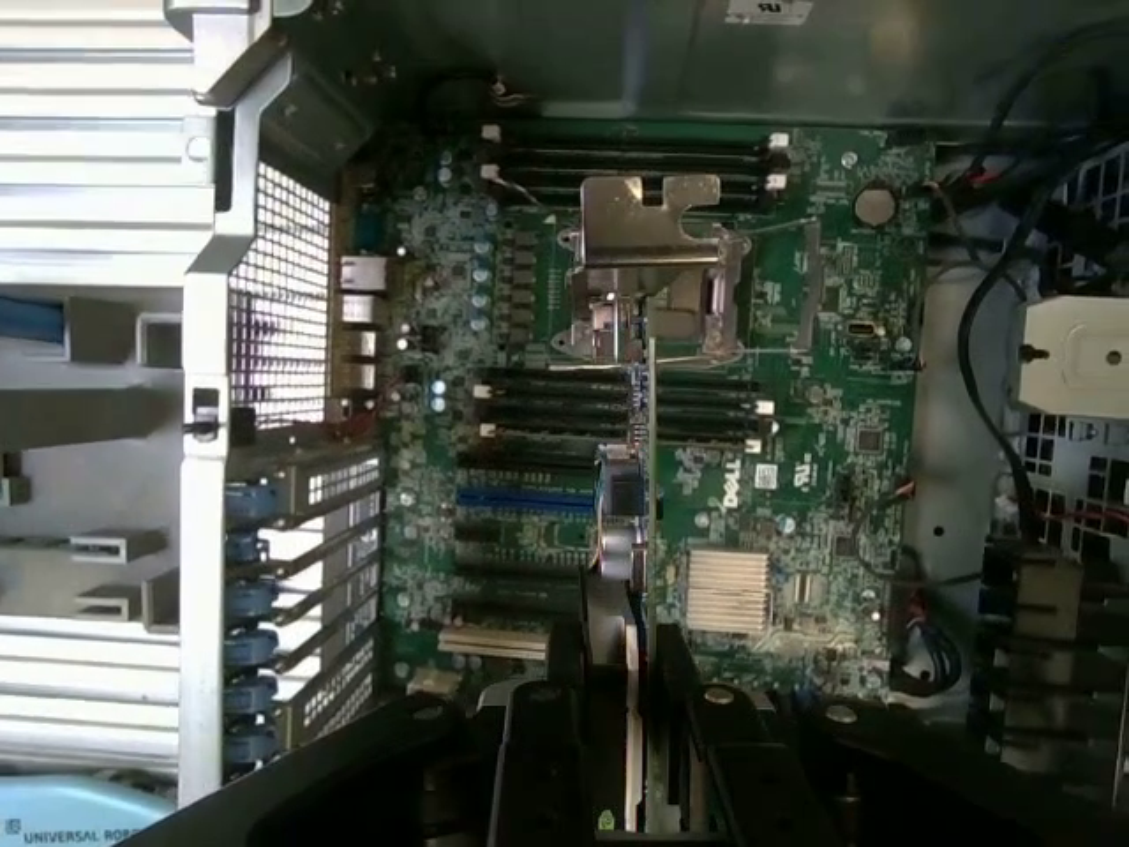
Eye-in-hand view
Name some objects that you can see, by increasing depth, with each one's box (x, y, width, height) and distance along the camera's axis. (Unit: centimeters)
black cable: [965, 16, 164, 160]; 29.3 cm
black cable: [942, 127, 180, 85]; 34.5 cm
black cable: [930, 229, 74, 25]; 36.2 cm
black cable: [917, 621, 46, 69]; 36.2 cm
silver heatsink: [686, 549, 85, 86]; 37.3 cm
green computer motherboard: [355, 122, 578, 577]; 38.9 cm

